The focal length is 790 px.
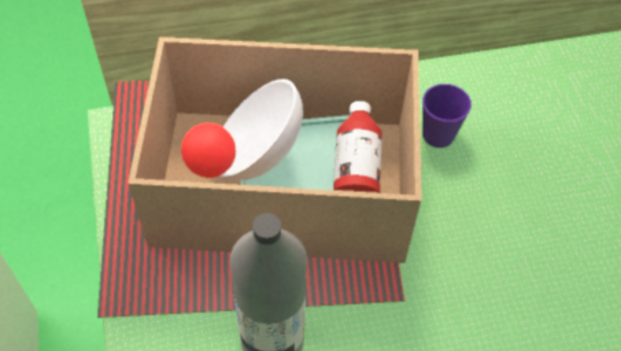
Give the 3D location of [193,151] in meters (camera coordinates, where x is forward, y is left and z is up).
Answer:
(1.080, 0.159, 0.033)

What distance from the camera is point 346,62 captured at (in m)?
1.186

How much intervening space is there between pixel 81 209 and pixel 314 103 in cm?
99.2

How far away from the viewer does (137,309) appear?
1110 millimetres

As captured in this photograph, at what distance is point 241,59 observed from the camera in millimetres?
1193

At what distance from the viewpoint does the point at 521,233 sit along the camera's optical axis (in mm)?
1198

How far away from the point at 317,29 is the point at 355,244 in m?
0.776

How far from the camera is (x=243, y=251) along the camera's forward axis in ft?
2.856

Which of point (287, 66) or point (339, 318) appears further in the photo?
point (287, 66)

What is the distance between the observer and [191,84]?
1.246m

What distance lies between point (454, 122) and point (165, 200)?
0.456 m

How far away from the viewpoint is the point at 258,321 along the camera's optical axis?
937 mm

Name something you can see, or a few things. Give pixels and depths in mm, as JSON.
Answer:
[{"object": "cup", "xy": [443, 107], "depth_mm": 1285}, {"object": "bottle", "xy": [269, 294], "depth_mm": 874}, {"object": "bowl", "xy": [263, 128], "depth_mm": 1214}]

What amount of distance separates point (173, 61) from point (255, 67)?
0.125m

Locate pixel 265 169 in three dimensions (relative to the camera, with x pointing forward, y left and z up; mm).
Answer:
(1100, 63, 8)

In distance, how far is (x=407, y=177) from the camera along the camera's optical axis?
3.700ft
